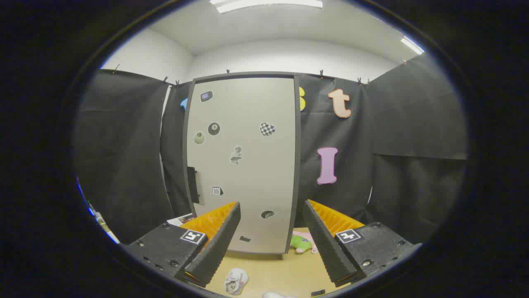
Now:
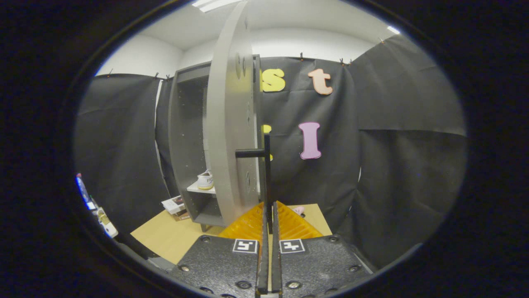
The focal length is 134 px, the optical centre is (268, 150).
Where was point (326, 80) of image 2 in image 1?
[345, 102]
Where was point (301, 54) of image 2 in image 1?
[321, 72]
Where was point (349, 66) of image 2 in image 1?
[366, 86]
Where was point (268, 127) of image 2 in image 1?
hidden
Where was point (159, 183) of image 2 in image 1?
[162, 198]
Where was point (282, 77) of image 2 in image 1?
[302, 96]
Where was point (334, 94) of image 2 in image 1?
[352, 117]
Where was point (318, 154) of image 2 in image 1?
[334, 179]
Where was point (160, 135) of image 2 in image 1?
[165, 146]
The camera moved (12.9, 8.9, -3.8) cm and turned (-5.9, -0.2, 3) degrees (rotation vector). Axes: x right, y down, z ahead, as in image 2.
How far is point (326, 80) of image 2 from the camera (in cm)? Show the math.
Same point in image 1: (345, 102)
Lens distortion: too large to triangulate
Depth by eye ≈ 87.0 cm
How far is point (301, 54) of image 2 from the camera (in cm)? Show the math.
Same point in image 1: (321, 72)
Lens distortion: too large to triangulate
Depth by eye ≈ 85.7 cm
